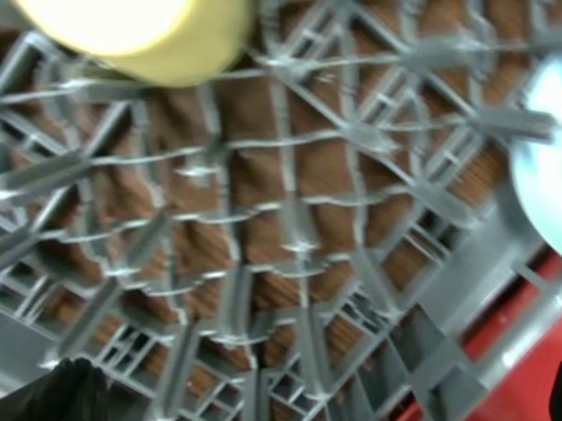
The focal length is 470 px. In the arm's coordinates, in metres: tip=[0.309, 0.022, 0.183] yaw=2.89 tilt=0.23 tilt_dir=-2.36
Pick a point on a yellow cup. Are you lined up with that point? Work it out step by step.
Yellow cup: pixel (154, 16)
Spot straight below the gripper: (289, 201)
Offset right in the picture ≈ -0.044 m
Offset up in the picture ≈ 0.080 m
Picture right, in the arm's axes = (cos(yaw), sin(yaw)) = (cos(2.89), sin(2.89)) = (-0.969, 0.249)
Picture up, in the arm's axes = (-sin(yaw), cos(yaw)) = (-0.249, -0.969)
Move = offset right × picture right + offset up × picture up = -0.044 × (-0.969, 0.249) + 0.080 × (-0.249, -0.969) = (0.023, -0.088) m
Target = tip + move = (0.309, 0.022) + (0.023, -0.088) = (0.332, -0.066) m
Length of the move = √(0.023² + (-0.088)²) = 0.091 m
Lined up (within 0.02 m)? 0.091 ≥ 0.02, so no
